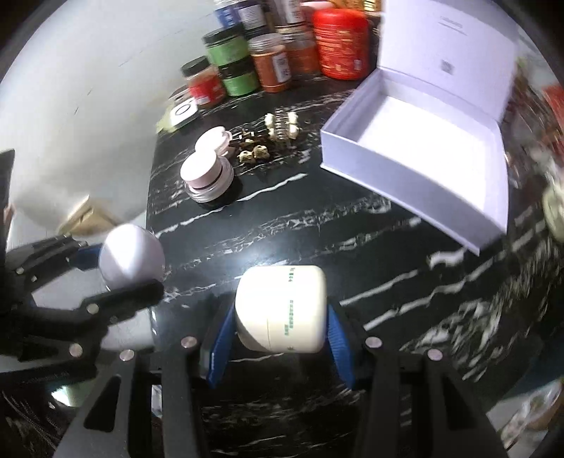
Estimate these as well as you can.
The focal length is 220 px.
Q: Between the surface at (425, 120) and the surface at (195, 122), which is nearer the lens?
A: surface at (425, 120)
Q: Between the surface at (251, 147) and the surface at (278, 231), which is nearer the lens?
A: surface at (278, 231)
Q: Between the surface at (308, 156) and the surface at (331, 230), which is nearer the lens?
A: surface at (331, 230)
Q: How far does the surface at (427, 243) lie from the point of view of this shot? Report lengths in centimetres. Number only.
A: 19.8
Q: Length of the straight line joining the surface at (251, 147) and the surface at (427, 243)? Report lengths in centimetres. Number only.
A: 25.3
Q: Straight-line distance, the surface at (425, 120) to the surface at (278, 231)? Report lengths in centimetres. Number only.
A: 30.6
Q: How far is the surface at (308, 156) away from the surface at (331, 230)? Report lengths in centimetres. Number only.
A: 11.3
